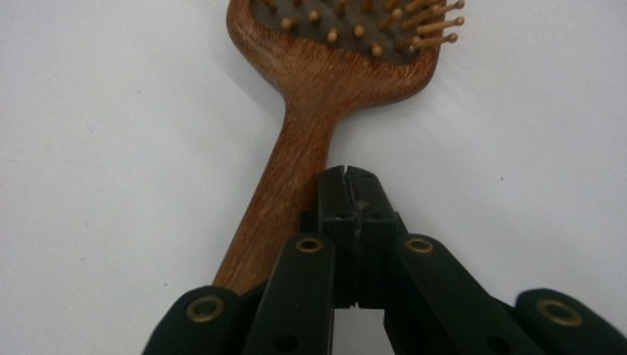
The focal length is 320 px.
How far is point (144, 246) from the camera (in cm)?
10.1
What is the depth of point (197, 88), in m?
0.12
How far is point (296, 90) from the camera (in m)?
0.10
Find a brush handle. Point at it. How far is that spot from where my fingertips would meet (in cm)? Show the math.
Where the fingertips would meet: pixel (338, 195), depth ≈ 11.2 cm
Brush handle: pixel (284, 195), depth ≈ 8.7 cm
Forward = object depth - fingertip depth = 8.7 - 11.2 = -2.5 cm
Right of the fingertips ≈ -1.6 cm
Down from the fingertips ≈ -0.1 cm
Straight-line distance = √(forward² + right² + down²) = √((-2.5)² + (-1.6)² + (-0.1)²) = 3.0 cm
